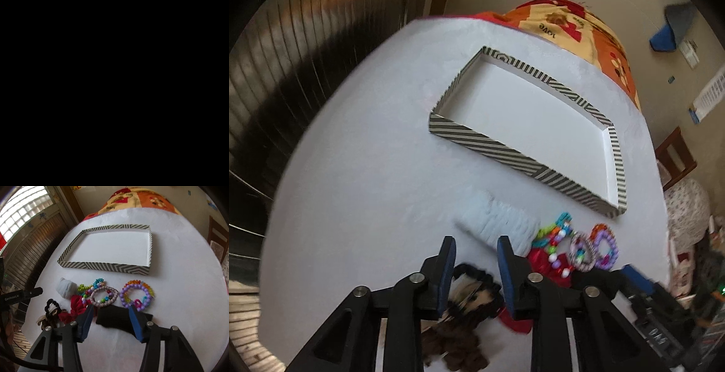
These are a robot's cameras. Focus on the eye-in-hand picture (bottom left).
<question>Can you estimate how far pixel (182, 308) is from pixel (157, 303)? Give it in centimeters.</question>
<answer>6.8cm.</answer>
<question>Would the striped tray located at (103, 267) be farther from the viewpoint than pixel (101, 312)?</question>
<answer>Yes.</answer>
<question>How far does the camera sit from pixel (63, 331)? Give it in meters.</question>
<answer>0.062m.</answer>
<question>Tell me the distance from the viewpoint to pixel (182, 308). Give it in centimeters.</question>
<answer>14.6cm.</answer>
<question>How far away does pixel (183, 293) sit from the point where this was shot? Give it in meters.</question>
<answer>0.162m.</answer>
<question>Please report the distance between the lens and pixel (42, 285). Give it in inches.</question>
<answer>12.3in.</answer>
